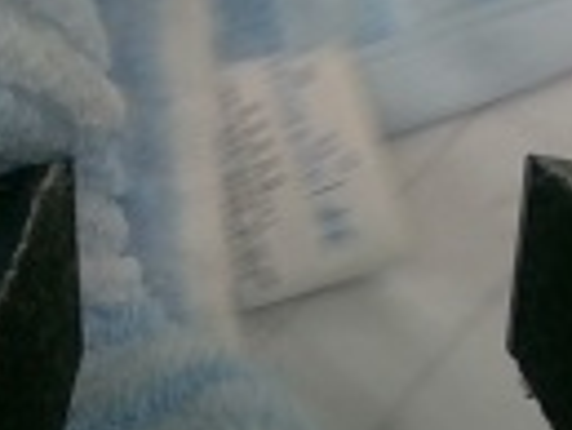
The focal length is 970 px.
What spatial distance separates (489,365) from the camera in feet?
0.426

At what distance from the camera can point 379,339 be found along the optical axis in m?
0.132

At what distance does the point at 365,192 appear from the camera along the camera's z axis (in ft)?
0.462

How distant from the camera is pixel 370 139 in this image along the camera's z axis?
0.144m

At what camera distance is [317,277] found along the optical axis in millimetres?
136

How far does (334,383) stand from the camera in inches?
5.08

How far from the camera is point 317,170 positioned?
0.143 m

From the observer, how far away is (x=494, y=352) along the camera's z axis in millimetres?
131

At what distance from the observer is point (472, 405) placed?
128 mm
